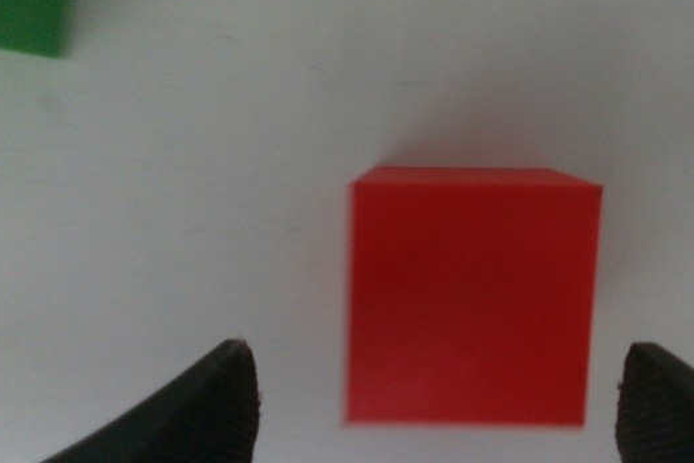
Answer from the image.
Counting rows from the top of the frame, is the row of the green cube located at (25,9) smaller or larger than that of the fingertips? smaller
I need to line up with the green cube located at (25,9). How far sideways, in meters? left 0.100 m
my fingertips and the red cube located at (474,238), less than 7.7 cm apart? yes
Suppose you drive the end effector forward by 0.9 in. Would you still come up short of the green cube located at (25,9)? yes
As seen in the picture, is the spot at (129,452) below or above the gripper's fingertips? below
